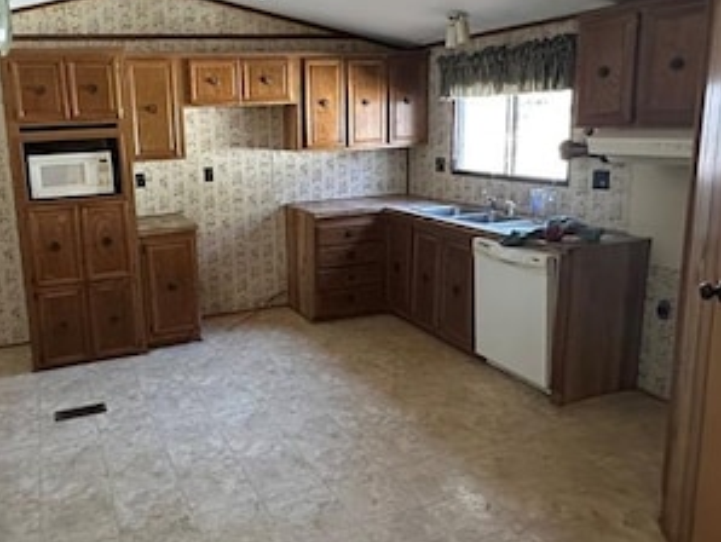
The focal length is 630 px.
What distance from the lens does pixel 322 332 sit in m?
4.64

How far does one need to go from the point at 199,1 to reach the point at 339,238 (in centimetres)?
206

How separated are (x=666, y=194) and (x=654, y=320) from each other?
68 cm

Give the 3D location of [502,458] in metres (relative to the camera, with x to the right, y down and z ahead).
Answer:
(0.59, 0.84, 3.05)

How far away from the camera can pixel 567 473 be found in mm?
2956

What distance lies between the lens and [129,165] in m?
3.85

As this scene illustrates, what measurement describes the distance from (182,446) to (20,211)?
1790 millimetres

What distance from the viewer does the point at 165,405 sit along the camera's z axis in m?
3.43

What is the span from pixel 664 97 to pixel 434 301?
1.90 metres

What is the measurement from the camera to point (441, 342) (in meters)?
4.45

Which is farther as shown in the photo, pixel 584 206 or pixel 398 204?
pixel 398 204

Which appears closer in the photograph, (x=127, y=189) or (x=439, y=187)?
(x=127, y=189)

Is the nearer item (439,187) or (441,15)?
(441,15)

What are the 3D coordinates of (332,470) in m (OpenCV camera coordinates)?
(-0.16, 0.88, 2.87)

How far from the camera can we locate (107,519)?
8.05 feet

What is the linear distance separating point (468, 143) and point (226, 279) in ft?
6.97

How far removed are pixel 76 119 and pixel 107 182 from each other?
44cm

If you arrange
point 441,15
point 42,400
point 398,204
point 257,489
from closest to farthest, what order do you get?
point 257,489 < point 42,400 < point 441,15 < point 398,204

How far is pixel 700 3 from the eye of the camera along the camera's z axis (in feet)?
9.36

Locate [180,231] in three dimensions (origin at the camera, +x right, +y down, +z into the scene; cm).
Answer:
(-126, -28, 417)

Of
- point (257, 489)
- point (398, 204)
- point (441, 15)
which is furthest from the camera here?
point (398, 204)

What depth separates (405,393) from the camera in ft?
12.0

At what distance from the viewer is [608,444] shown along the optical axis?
322 centimetres
